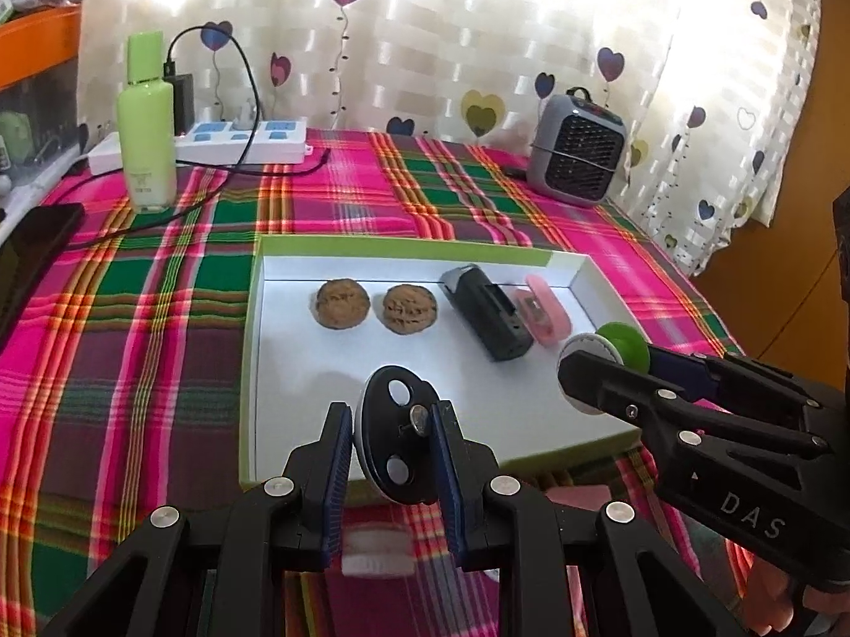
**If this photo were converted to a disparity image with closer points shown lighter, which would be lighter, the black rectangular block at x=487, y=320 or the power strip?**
The black rectangular block.

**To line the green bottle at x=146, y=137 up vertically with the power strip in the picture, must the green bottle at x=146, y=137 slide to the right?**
Yes.

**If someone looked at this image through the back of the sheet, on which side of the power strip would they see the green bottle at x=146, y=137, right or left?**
Right.

